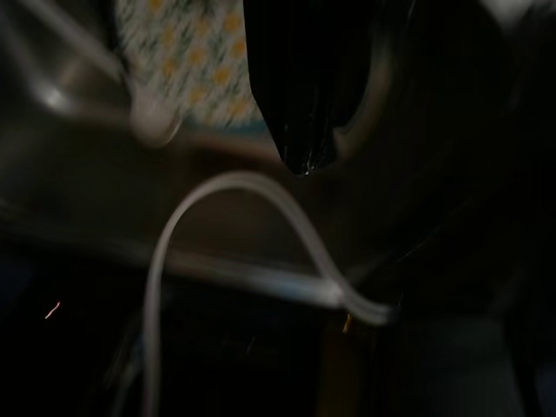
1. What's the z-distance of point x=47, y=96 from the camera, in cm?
45.6 cm
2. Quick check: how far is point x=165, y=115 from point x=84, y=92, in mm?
125 mm
